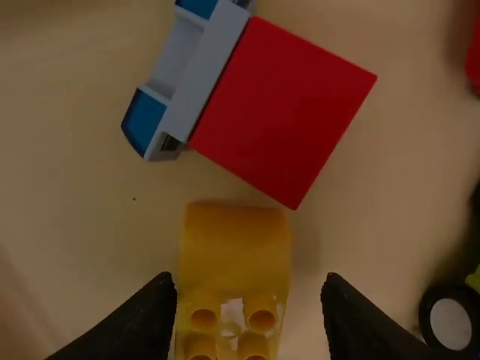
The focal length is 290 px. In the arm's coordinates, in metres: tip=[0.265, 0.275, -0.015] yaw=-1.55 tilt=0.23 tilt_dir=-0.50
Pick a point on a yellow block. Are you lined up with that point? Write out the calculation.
Yellow block: at (236, 248)
Where the gripper would land: (247, 289)
Gap right in the picture ≈ -0.004 m
Gap up in the picture ≈ 0.018 m
Picture right, in the arm's axes = (cos(yaw), sin(yaw)) = (cos(-1.55), sin(-1.55)) = (0.021, -1.000)
Picture up, in the arm's axes = (-sin(yaw), cos(yaw)) = (1.000, 0.021)
Move = gap right × picture right + gap up × picture up = -0.004 × (0.021, -1.000) + 0.018 × (1.000, 0.021) = (0.018, 0.004) m
Goal = tip + move = (0.265, 0.275) + (0.018, 0.004) = (0.283, 0.279) m
Length of the move = √(0.018² + 0.004²) = 0.018 m
Lined up (within 0.02 m)? 0.018 < 0.02, so yes
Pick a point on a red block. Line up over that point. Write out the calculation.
Red block: at (285, 105)
Where the gripper would land: (247, 289)
Gap right in the picture ≈ 0.006 m
Gap up in the picture ≈ 0.058 m
Picture right, in the arm's axes = (cos(yaw), sin(yaw)) = (cos(-1.55), sin(-1.55)) = (0.021, -1.000)
Picture up, in the arm's axes = (-sin(yaw), cos(yaw)) = (1.000, 0.021)
Move = gap right × picture right + gap up × picture up = 0.006 × (0.021, -1.000) + 0.058 × (1.000, 0.021) = (0.058, -0.005) m
Goal = tip + move = (0.265, 0.275) + (0.058, -0.005) = (0.323, 0.270) m
Length of the move = √(0.058² + (-0.005)²) = 0.058 m
Lined up already (within 0.02 m)? 0.058 ≥ 0.02, so no
